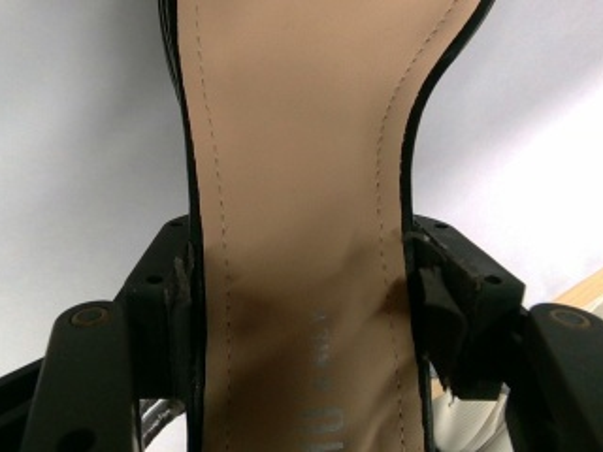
### Nearer to camera: point [458, 266], or point [447, 91]?
point [458, 266]

### What's the depth of point [300, 117] in this frame?
roughly 85 millimeters

### How far from the camera would you say point [394, 221] is?
roughly 90 millimeters

### the depth at point [181, 253]?
roughly 83 millimeters

### Along the viewing direction, how far away is point [283, 144]?
roughly 85 millimeters

